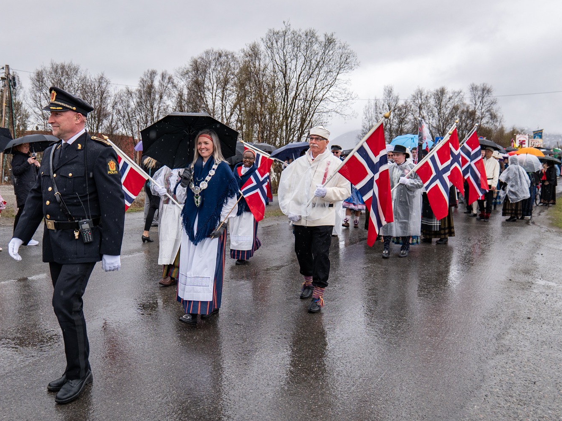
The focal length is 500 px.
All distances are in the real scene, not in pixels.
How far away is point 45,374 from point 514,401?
3.47 m

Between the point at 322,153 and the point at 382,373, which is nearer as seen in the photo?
the point at 382,373

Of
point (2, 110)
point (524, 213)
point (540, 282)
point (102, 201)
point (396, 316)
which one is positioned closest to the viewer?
point (102, 201)

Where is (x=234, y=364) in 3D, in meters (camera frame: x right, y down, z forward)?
(-0.39, 1.28, 4.20)

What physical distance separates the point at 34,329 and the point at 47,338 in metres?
0.35

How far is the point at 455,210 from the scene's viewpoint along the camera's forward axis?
17.7 m

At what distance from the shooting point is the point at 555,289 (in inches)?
281

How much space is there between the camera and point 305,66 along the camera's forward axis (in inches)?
1398

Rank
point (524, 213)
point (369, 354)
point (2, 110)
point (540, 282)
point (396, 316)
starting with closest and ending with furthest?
point (369, 354) < point (396, 316) < point (540, 282) < point (524, 213) < point (2, 110)

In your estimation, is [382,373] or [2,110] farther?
[2,110]

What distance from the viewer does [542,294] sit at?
686 centimetres

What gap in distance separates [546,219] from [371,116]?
53465 mm

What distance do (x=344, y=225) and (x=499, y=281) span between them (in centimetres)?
581

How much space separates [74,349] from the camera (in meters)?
3.52

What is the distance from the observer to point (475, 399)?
3.74m

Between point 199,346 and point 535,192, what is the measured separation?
16649 mm

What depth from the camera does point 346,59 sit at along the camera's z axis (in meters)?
36.7

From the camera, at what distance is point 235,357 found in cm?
436

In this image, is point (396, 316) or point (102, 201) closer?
point (102, 201)

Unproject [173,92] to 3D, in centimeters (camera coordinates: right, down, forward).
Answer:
(-1043, -1139, 4777)

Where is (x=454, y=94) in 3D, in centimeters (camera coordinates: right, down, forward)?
(2368, -1597, 7111)

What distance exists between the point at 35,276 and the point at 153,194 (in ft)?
9.89

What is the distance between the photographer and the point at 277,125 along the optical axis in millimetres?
31149
